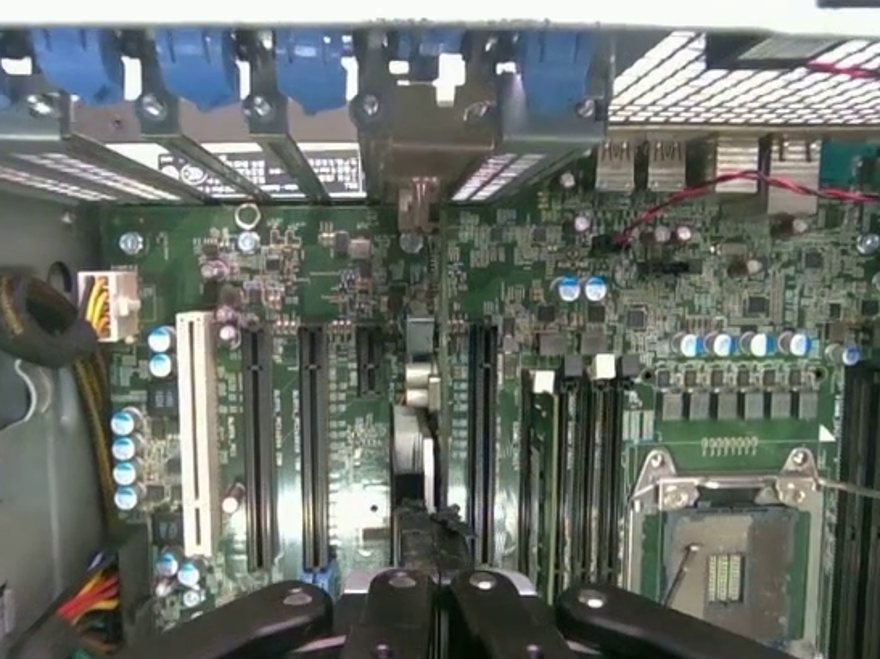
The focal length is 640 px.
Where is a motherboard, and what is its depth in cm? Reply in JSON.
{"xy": [636, 399], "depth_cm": 23.4}
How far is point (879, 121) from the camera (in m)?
0.190
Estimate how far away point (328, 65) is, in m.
0.107
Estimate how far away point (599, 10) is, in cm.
7.8
